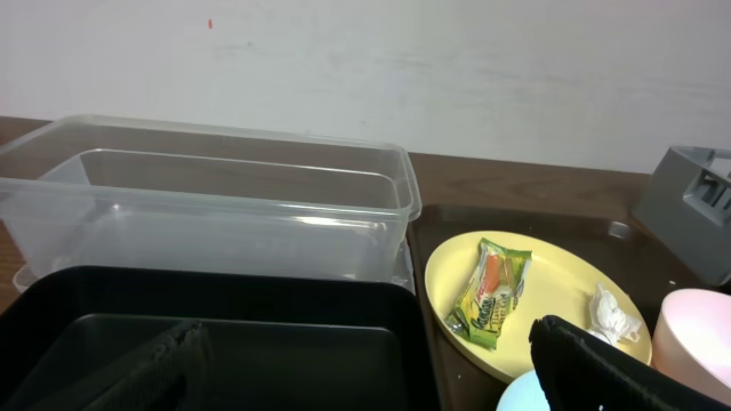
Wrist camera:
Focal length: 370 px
Query: In the image from the wrist camera, what shift lines the gripper up on the black tray seen at (318,341) in cm? Answer in JSON. Use signs: + is left and up.
Result: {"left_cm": 3.7, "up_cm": -14.3}
Query: Suppose you drive the end effector forward by 9 centimetres. Would you still come up short of the white tissue? Answer in JSON.
Result: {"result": true}
Query: How deep is the black tray seen at (318,341) relative to the fingertips, in the gripper's pointing direction in cm? Answer in JSON.
Result: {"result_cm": 13.5}
Query: How far is the white tissue laterally from where the fingertips are in cm? Answer in JSON. Count left as positive.
Result: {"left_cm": -19.7}
